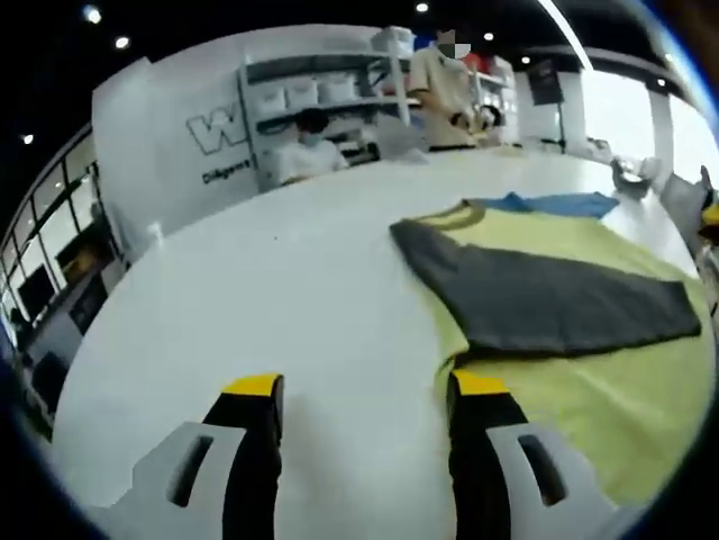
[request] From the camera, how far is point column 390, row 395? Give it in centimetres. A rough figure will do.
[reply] From the lens, point column 390, row 395 is about 12 cm away.
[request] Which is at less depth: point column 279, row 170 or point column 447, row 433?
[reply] When point column 279, row 170 and point column 447, row 433 are compared by distance to the camera, the closer is point column 447, row 433.
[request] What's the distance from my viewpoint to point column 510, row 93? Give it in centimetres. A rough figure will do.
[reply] The distance between the lens and point column 510, row 93 is 305 cm.
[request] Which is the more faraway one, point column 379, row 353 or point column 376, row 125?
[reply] Measured from the camera, the farther of point column 379, row 353 and point column 376, row 125 is point column 376, row 125.
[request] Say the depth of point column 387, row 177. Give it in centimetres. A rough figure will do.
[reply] Point column 387, row 177 lies at roughly 66 cm from the camera.
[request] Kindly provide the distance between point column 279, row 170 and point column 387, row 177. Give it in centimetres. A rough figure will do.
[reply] From point column 279, row 170 to point column 387, row 177 it is 110 cm.
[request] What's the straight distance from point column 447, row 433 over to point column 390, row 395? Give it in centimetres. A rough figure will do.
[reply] Straight-line distance, point column 447, row 433 to point column 390, row 395: 4 cm.
